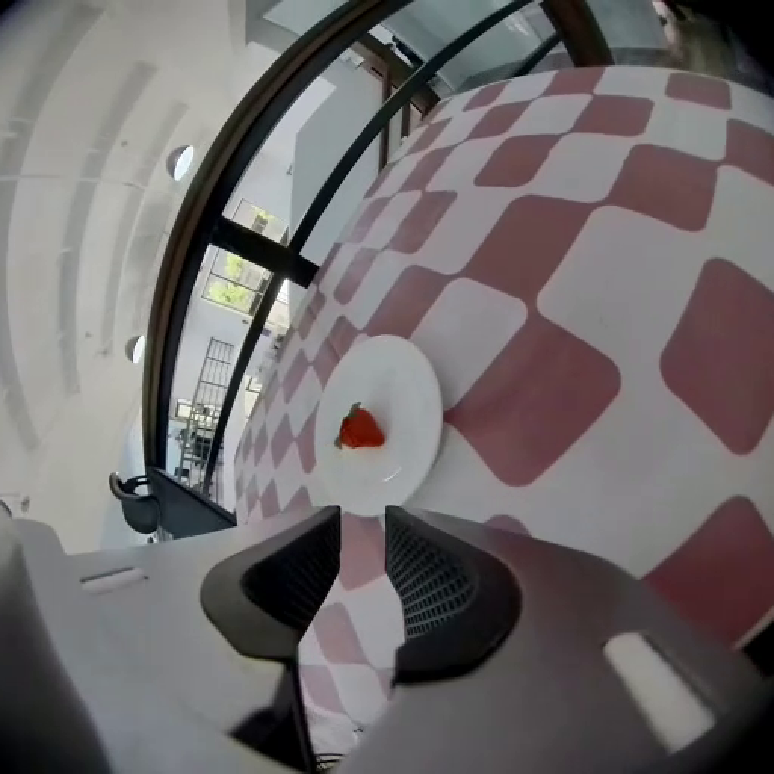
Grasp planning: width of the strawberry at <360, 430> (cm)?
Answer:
3.0 cm or so.
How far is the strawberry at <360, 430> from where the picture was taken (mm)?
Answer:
179 mm or so.
